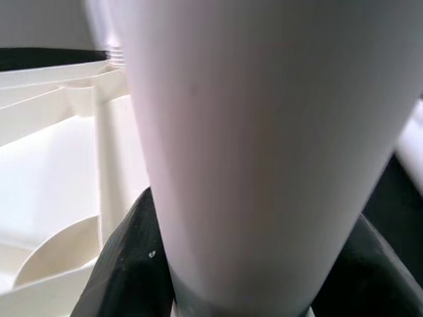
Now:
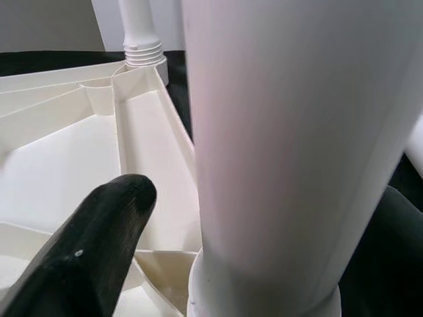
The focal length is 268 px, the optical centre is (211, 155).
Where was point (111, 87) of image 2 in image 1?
[92, 88]
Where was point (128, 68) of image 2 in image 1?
[111, 68]
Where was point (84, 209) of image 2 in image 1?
on the gripper
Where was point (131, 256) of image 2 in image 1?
on the gripper
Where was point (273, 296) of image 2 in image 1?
out of view
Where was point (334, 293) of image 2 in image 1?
on the gripper
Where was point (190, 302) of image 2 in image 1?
out of view
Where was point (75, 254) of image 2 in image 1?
on the gripper
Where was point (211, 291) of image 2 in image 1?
out of view
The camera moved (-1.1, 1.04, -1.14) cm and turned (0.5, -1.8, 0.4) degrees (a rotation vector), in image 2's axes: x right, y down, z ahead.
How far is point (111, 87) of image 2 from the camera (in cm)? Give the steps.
In image 1: (92, 88)
Lens distortion: small
Corrected for the turn = (92, 88) rotated by (-0.5, 1.8, -0.4) degrees = (102, 92)
Disparity in x = 102 - 111 = -9 px, too small to triangulate
Estimated depth ≈ 36.0 cm
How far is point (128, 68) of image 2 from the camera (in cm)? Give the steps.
In image 1: (111, 68)
Lens distortion: small
Corrected for the turn = (111, 68) rotated by (-0.5, 1.8, -0.4) degrees = (120, 72)
Disparity in x = 120 - 128 = -8 px, too small to triangulate
Estimated depth ≈ 37.8 cm
